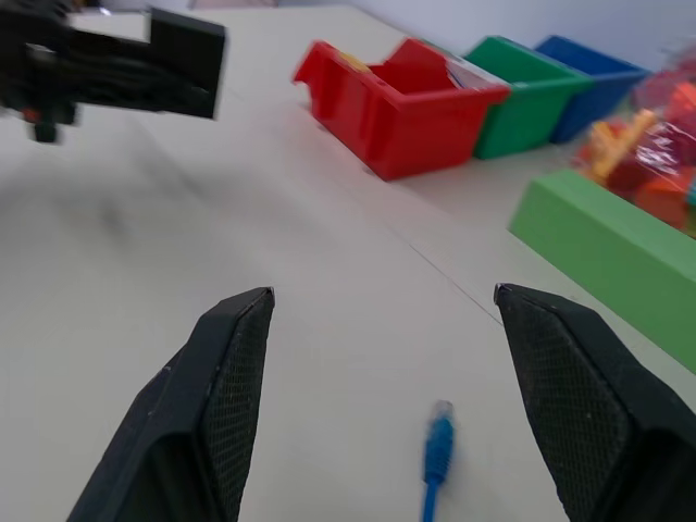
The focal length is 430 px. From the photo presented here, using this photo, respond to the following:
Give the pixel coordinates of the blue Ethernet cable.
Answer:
[438, 451]

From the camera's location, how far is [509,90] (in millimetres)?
411

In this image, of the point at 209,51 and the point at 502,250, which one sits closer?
the point at 209,51

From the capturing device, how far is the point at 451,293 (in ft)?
1.014

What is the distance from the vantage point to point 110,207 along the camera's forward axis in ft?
1.009

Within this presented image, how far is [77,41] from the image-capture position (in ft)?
0.701

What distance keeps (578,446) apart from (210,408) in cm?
5.8

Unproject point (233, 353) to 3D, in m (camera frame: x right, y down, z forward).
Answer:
(-0.018, 0.015, 0.071)

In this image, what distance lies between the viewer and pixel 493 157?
1.585ft

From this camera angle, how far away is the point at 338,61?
39.6 cm

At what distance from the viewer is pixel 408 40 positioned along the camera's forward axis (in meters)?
0.475

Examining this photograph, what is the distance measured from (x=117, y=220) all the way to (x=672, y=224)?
42.9cm

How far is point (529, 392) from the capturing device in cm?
8.5

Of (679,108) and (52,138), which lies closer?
(52,138)

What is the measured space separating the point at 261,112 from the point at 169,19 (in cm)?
23.9

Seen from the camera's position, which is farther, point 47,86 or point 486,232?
point 486,232

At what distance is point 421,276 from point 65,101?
24.4 centimetres

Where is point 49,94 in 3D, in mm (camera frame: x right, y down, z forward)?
(-151, -86, 219)
